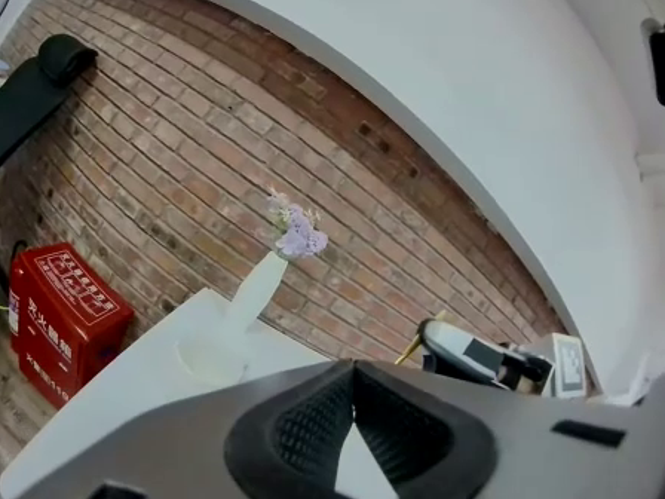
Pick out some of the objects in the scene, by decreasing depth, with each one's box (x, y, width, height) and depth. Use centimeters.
- purple flower: [269, 189, 59, 71], 44.2 cm
- white device: [419, 319, 135, 70], 17.9 cm

